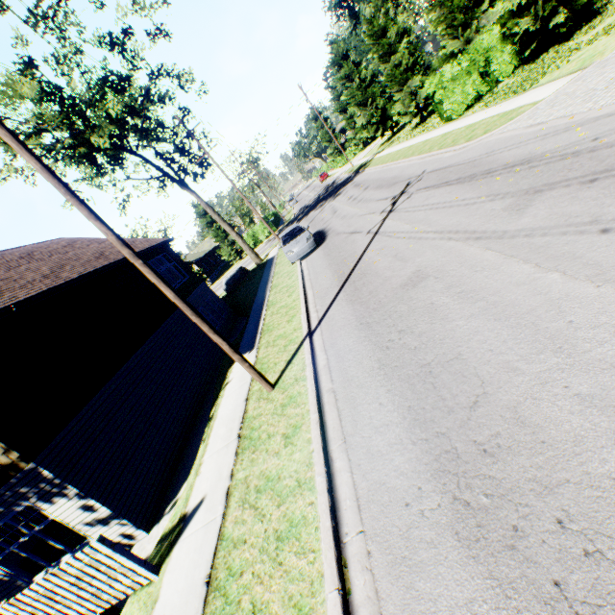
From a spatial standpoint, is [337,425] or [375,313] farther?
[375,313]

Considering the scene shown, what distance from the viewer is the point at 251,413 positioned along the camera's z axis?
7273mm

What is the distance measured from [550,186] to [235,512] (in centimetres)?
863

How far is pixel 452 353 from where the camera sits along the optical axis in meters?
4.70

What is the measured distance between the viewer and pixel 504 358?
4012mm

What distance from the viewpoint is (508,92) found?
1515cm

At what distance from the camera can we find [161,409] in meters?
11.3

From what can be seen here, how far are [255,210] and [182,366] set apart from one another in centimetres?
1467

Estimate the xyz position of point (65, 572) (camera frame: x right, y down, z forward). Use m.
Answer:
(-3.93, 4.31, 5.00)

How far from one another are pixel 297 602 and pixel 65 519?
26.4ft

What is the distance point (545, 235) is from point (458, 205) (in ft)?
12.6

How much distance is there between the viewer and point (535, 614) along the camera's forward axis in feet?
7.38

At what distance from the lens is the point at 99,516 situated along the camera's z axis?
7.99 meters

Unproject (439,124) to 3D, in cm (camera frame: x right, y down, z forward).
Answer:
(914, -1266, 2127)

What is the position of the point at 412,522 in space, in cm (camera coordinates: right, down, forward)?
(112, 228, 327)

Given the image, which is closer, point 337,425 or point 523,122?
point 337,425

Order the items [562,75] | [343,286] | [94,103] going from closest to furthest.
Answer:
[343,286]
[562,75]
[94,103]

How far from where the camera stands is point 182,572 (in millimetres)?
4809

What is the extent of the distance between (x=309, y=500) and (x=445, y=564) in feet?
6.23

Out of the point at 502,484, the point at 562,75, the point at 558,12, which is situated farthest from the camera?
the point at 558,12

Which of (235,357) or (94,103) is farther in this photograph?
(94,103)

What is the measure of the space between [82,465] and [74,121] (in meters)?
24.7

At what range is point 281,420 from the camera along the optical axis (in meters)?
6.21
